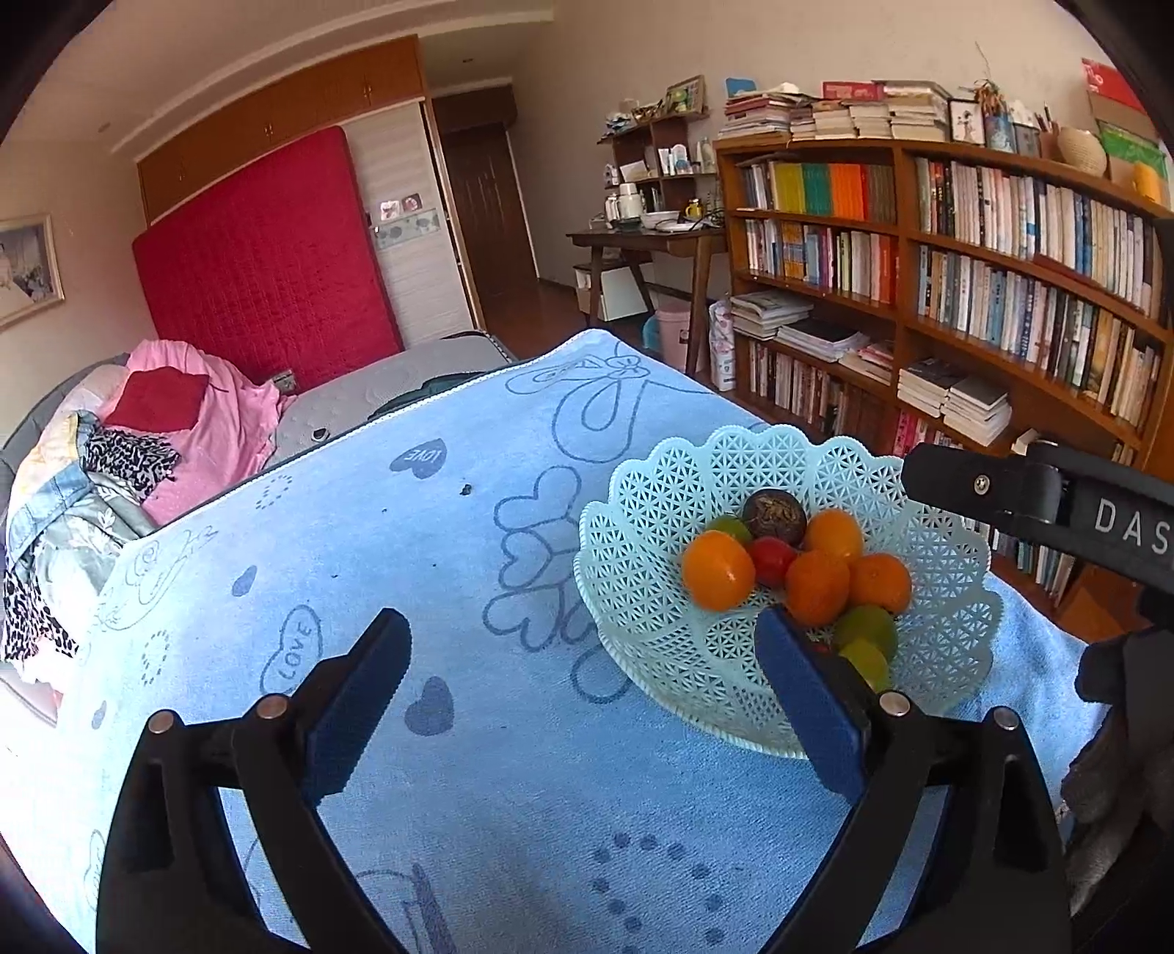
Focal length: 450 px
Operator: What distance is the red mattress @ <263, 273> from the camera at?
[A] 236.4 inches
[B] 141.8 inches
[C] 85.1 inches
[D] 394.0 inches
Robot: C
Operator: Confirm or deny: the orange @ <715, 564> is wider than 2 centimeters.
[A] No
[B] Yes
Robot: B
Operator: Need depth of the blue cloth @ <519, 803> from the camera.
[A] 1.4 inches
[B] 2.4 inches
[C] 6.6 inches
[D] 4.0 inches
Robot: C
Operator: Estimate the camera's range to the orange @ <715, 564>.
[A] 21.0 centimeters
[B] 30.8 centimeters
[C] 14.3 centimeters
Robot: A
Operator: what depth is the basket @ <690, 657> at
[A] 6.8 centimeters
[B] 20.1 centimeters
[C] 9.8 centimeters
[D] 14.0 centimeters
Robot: B
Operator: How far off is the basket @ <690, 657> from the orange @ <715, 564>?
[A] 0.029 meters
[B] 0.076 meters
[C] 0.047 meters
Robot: C
